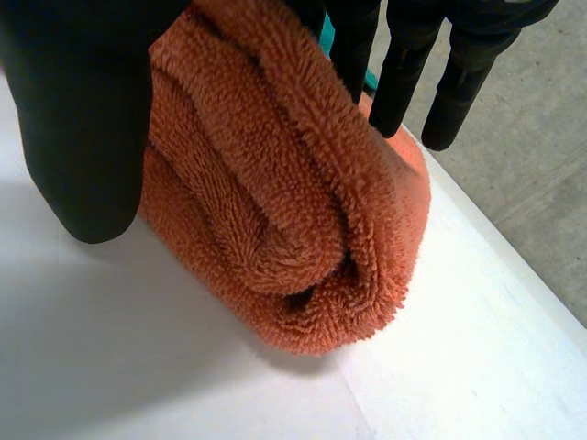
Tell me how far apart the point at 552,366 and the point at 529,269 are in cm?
28.9

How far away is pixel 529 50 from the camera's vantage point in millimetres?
578

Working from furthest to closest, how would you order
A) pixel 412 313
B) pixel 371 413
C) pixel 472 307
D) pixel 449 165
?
pixel 449 165, pixel 472 307, pixel 412 313, pixel 371 413

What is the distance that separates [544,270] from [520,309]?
10.63 inches

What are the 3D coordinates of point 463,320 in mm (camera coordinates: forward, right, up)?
(229, 110, -66)

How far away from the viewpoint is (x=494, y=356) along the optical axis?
0.22 metres

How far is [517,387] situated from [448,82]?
0.19 meters

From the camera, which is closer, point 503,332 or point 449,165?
point 503,332

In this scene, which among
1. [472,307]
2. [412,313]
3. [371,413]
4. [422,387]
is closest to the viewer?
[371,413]

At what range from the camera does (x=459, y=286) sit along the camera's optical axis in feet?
0.87

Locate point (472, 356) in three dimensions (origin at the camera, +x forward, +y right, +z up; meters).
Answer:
(0.204, 0.104, -0.079)

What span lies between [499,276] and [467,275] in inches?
3.88

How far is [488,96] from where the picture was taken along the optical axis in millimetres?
616

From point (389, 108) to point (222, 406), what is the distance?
0.12 metres

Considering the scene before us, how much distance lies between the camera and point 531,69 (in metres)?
0.57

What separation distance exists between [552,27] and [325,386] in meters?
0.69

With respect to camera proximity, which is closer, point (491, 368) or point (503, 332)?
point (491, 368)

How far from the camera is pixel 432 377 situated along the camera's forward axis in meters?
0.17

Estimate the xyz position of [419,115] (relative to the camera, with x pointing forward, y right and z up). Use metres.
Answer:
(0.698, 0.251, 0.196)

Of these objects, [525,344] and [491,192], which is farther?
[491,192]

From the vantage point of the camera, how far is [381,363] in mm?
148

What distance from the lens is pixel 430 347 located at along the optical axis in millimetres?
180

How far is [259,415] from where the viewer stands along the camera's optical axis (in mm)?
102
